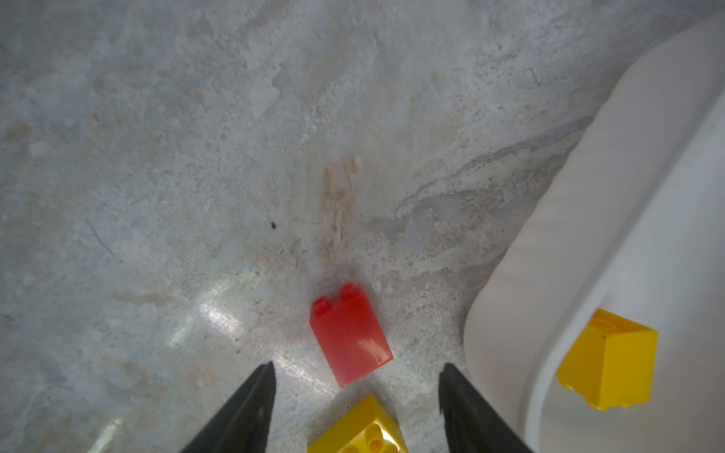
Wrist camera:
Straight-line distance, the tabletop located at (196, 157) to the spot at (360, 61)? around 3.7 inches
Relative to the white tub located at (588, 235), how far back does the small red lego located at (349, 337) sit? around 1.2 inches
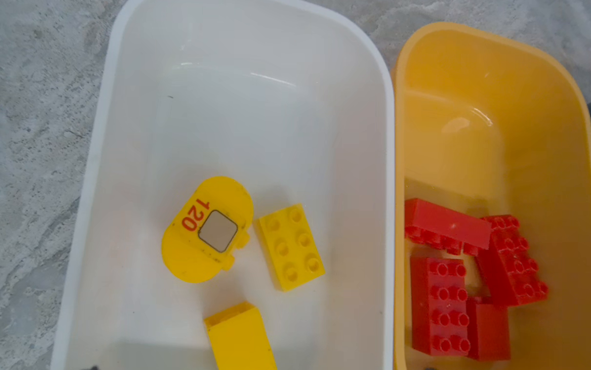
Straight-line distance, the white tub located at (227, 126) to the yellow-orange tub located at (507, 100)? around 9.2 inches
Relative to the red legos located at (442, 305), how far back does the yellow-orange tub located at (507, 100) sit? around 2.0 inches
